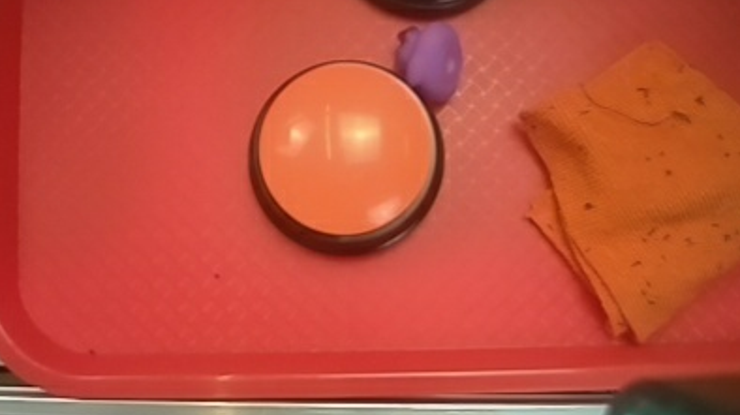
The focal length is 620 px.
grip width for the folded orange cloth (cm):
10.1
real distance the folded orange cloth at (662, 183) to the red tray at (141, 305) (cm):
23.4
the orange dome button z distance from camera (cm):
25.4
